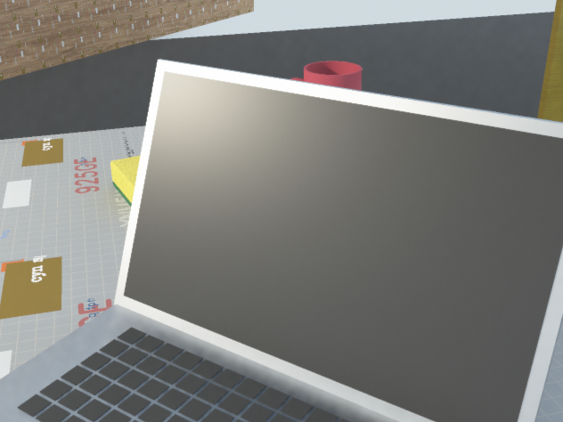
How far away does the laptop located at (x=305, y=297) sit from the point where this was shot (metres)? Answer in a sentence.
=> The image puts the laptop located at (x=305, y=297) at a depth of 0.493m.
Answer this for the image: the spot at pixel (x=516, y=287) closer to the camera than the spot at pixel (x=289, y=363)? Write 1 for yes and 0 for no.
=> 1
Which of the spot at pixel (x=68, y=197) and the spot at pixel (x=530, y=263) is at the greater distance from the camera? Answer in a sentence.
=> Looking at the spot at pixel (x=68, y=197) and the spot at pixel (x=530, y=263), the one further back is the spot at pixel (x=68, y=197).
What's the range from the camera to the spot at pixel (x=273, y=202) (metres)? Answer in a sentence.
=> From the viewpoint of this photo, the spot at pixel (x=273, y=202) is 0.507m away.
